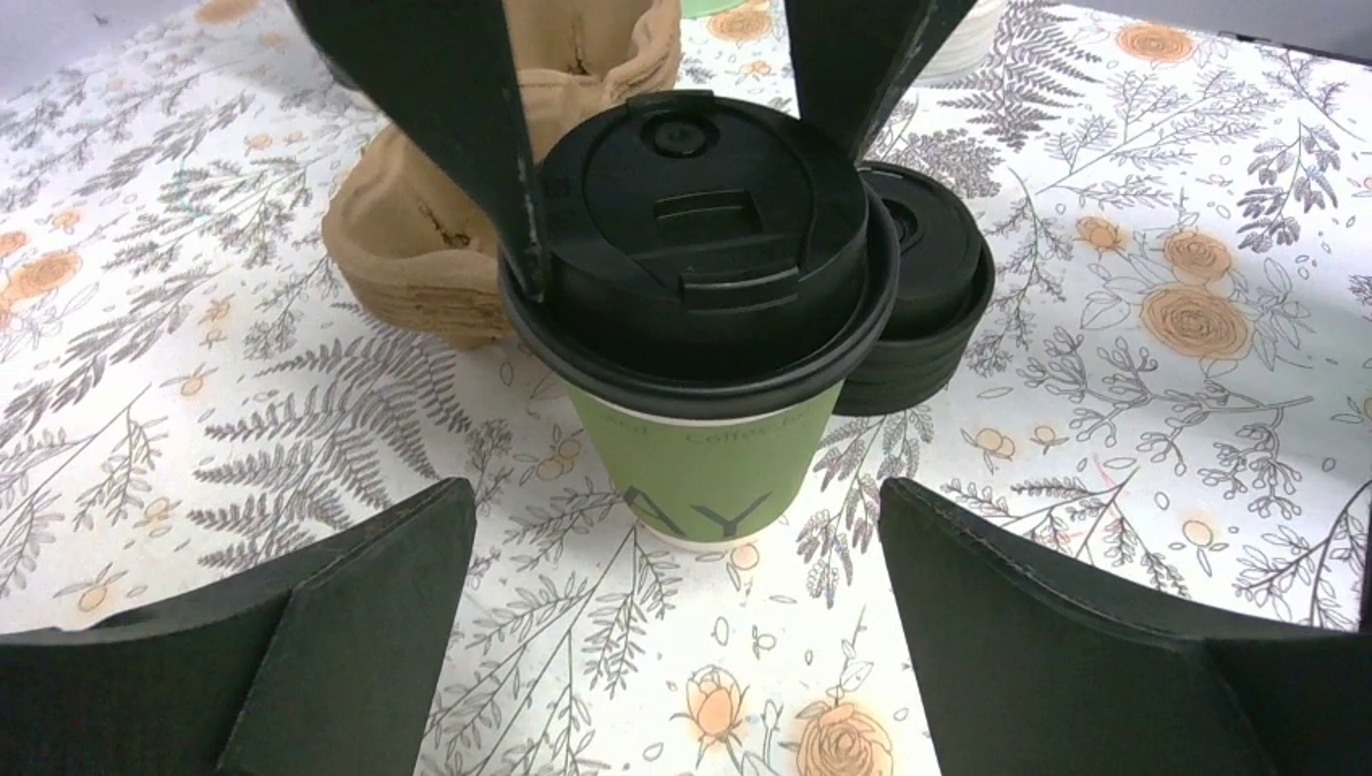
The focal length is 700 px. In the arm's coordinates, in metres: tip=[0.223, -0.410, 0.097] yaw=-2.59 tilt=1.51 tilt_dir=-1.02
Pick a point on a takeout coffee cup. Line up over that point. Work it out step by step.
Takeout coffee cup: pixel (699, 307)
Spot straight below the gripper: (679, 483)
Error right in the image ≈ 0.005 m
Error up in the image ≈ 0.014 m
Image right, in the arm's axes = (cos(yaw), sin(yaw)) = (cos(-2.59), sin(-2.59)) = (-0.852, -0.524)
Image up, in the arm's axes = (-sin(yaw), cos(yaw)) = (0.524, -0.852)
Move = error right · image right + error up · image up = 0.005 · (-0.852, -0.524) + 0.014 · (0.524, -0.852) = (0.003, -0.015) m
Goal = tip + move = (0.223, -0.410) + (0.003, -0.015) = (0.226, -0.425) m
Distance to move = √(0.003² + (-0.015)²) = 0.015 m
Lined up before the move (within 0.02 m)? 0.015 < 0.02, so yes
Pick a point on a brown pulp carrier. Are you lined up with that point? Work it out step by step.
Brown pulp carrier: pixel (413, 227)
Spot straight below the gripper: (679, 483)
Error right in the image ≈ -0.103 m
Error up in the image ≈ 0.133 m
Image right, in the arm's axes = (cos(yaw), sin(yaw)) = (cos(-2.59), sin(-2.59)) = (-0.852, -0.524)
Image up, in the arm's axes = (-sin(yaw), cos(yaw)) = (0.524, -0.852)
Move = error right · image right + error up · image up = -0.103 · (-0.852, -0.524) + 0.133 · (0.524, -0.852) = (0.157, -0.059) m
Goal = tip + move = (0.223, -0.410) + (0.157, -0.059) = (0.380, -0.469) m
Distance to move = √(0.157² + (-0.059)²) = 0.168 m
Lined up (within 0.02 m)? 0.168 ≥ 0.02, so no
